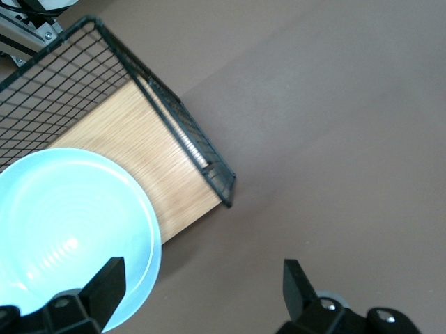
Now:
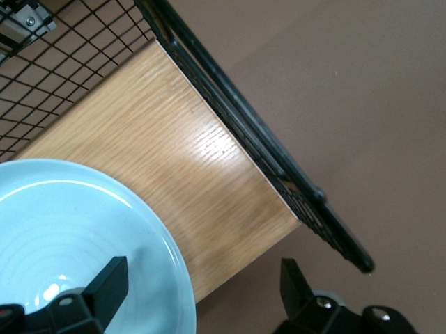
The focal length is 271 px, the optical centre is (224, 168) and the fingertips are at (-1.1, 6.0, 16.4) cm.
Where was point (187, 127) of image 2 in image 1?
[160, 131]
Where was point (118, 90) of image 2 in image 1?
[117, 104]
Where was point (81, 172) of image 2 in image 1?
[92, 157]
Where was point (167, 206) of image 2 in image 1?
[147, 180]
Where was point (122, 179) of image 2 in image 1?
[118, 162]
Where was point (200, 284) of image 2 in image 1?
[166, 231]
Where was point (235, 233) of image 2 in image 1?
[189, 199]
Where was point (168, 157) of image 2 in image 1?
[148, 149]
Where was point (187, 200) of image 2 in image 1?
[159, 177]
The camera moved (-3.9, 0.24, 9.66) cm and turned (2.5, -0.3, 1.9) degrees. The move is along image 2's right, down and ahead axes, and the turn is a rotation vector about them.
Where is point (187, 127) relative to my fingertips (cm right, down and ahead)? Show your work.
Same point in image 1: (160, 131)
Lens distortion: small
With the camera's turn undone = (160, 131) rotated by (-2.5, 0.3, -1.9) degrees = (161, 145)
Parallax in x = 161 - 187 = -26 px
Pixels from centre = 161 - 224 = -63 px
Depth = (focal length × move right - pixels from centre × move ahead) / parallax = (271 × (-3.9) - (-63) × 9.66) / (-26) = (-1056.9 - (-608.58)) / (-26) = -448.32 / (-26) = 17.2 cm
Right of the camera = (x - centre x) × depth / focal length = (187 - 224) × 17.2 / 271 = -2.3 cm
Down from the camera = (y - centre y) × depth / focal length = (127 - 168) × 17.2 / 271 = -2.6 cm
From the fingertips = (right, down, depth) - fingertips = (-2.3, -2.6, 17.2) - (-1.1, 6.0, 16.4) = (-1.2, -8.6, 0.8) cm
Between the fingers? no
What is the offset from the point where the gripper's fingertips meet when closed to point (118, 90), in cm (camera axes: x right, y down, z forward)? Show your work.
Same point in image 1: (117, 104)
Lens distortion: small
With the camera's turn undone = (117, 104) rotated by (-2.5, 0.3, -1.9) degrees = (118, 120)
Parallax in y = 120 - 90 = 30 px
Pixels from centre = 120 - 168 = -48 px
Depth = (focal length × move down - pixels from centre × move ahead) / parallax = (271 × 0.24 - (-48) × 9.66) / 30 = (65.04 - (-463.68)) / 30 = 528.72 / 30 = 17.6 cm
Right of the camera = (x - centre x) × depth / focal length = (118 - 224) × 17.6 / 271 = -6.9 cm
Down from the camera = (y - centre y) × depth / focal length = (90 - 168) × 17.6 / 271 = -5.1 cm
From the fingertips = (right, down, depth) - fingertips = (-6.9, -5.1, 17.6) - (-1.1, 6.0, 16.4) = (-5.8, -11.1, 1.2) cm
Between the fingers? no
